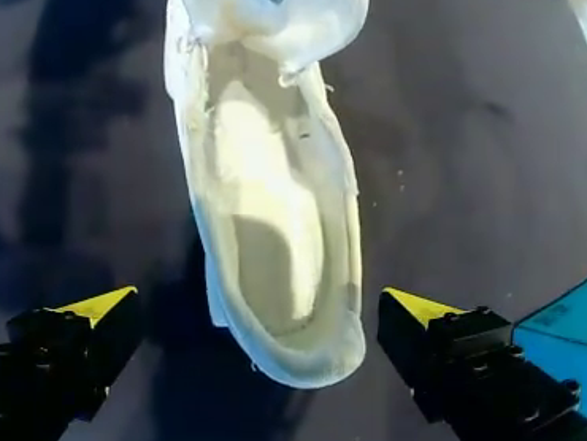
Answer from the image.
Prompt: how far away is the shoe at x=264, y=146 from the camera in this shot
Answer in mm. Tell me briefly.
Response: The shoe at x=264, y=146 has a depth from the camera of 228 mm.

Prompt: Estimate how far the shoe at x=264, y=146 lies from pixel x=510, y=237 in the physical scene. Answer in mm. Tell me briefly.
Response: Measured point to point, pixel x=510, y=237 and the shoe at x=264, y=146 are 243 mm apart.

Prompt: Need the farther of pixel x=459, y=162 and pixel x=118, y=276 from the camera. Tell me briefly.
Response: From the camera's viewpoint, the farther of pixel x=459, y=162 and pixel x=118, y=276 is pixel x=459, y=162.

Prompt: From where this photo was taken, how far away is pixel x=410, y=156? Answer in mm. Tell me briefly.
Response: Pixel x=410, y=156 is at a depth of 254 mm.

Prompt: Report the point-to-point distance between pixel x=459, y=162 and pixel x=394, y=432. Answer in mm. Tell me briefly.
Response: Measured in 3D, the distance from pixel x=459, y=162 to pixel x=394, y=432 is 245 mm.

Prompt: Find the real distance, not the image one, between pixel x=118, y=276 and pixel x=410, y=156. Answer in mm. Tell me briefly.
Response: The real-world distance between pixel x=118, y=276 and pixel x=410, y=156 is approximately 241 mm.

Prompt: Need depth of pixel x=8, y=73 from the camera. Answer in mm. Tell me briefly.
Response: The distance between the lens and pixel x=8, y=73 is 196 mm.

